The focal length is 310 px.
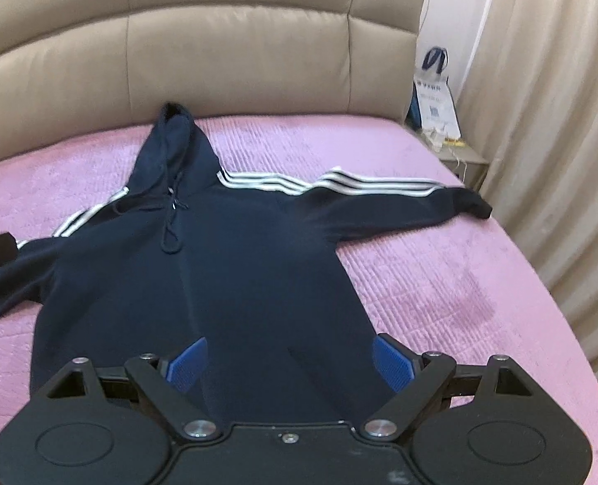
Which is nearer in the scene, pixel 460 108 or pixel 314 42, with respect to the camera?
pixel 314 42

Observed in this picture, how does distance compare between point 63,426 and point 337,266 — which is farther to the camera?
point 337,266

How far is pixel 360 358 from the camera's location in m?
0.357

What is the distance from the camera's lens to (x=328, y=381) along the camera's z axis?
1.080 ft

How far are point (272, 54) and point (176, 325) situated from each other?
2.441 feet

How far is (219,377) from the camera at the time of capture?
0.312 metres

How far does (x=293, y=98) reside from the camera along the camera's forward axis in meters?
0.843

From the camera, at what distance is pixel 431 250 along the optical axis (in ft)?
1.756

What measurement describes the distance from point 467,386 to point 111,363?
1.196ft

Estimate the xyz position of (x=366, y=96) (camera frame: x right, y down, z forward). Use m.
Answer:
(0.224, -0.486, 0.928)

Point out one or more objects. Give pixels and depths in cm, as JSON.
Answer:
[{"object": "bed", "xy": [454, 286], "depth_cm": 47.9}]

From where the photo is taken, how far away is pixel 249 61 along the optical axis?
73.0 cm

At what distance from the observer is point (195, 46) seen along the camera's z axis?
0.647 metres

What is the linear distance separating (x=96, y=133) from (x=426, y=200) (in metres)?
0.846

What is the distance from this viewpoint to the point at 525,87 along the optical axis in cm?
86.5

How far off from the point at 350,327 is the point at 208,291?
0.625ft

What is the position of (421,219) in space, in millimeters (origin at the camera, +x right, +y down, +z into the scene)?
(242, -47, 575)

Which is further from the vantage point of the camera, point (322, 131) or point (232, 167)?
point (322, 131)
